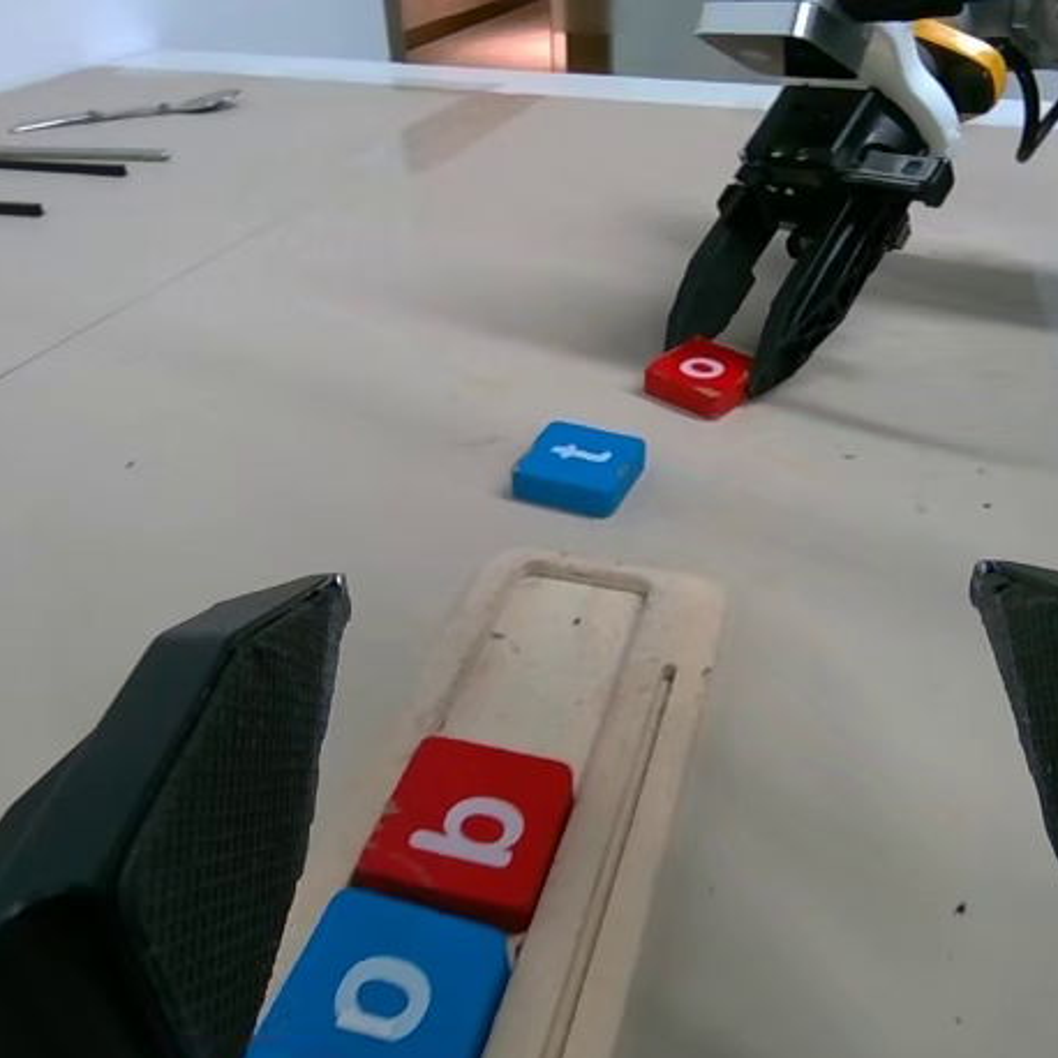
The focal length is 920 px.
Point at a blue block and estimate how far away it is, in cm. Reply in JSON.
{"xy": [380, 1022], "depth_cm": 13.3}
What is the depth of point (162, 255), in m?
0.408
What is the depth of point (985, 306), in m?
0.364
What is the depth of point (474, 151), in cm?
54.3
